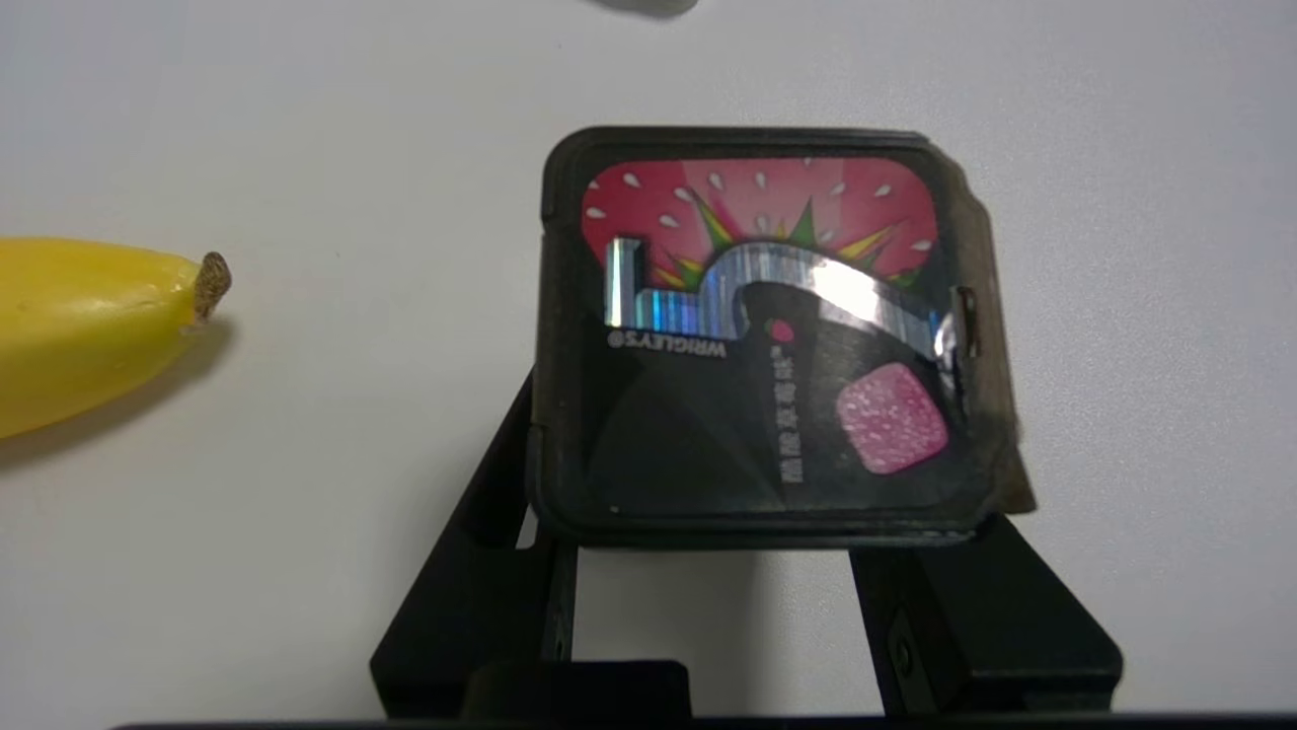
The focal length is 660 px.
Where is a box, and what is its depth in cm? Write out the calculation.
Location: (761, 336)
Edge pixels: (780, 128), (780, 548)
Apparent size = 548 − 128 = 420 px
Real size ≈ 5.3 cm
Distance = focal length × real size / apparent size = 660 × 5.3 / 420 = 8.3 cm
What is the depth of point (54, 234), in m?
0.154
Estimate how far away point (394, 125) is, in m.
0.165
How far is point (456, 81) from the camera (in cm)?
17.0
